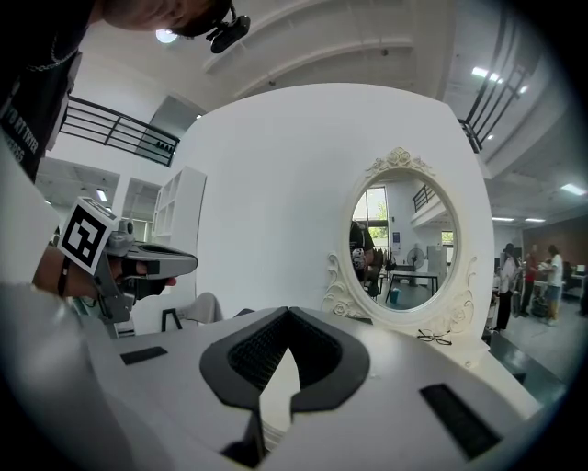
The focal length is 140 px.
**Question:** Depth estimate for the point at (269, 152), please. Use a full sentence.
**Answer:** The point at (269, 152) lies at roughly 83.4 centimetres from the camera.

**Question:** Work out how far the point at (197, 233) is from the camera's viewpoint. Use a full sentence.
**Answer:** The estimated depth of the point at (197, 233) from the camera is 114.8 centimetres.

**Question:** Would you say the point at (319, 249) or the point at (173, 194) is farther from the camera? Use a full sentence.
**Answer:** Of the point at (319, 249) and the point at (173, 194), the one with the larger depth is the point at (173, 194).

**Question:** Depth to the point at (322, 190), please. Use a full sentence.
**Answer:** The point at (322, 190) is at a depth of 64.6 centimetres.

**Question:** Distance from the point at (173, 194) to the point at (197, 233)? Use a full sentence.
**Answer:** The distance from the point at (197, 233) to the point at (173, 194) is 49.6 centimetres.

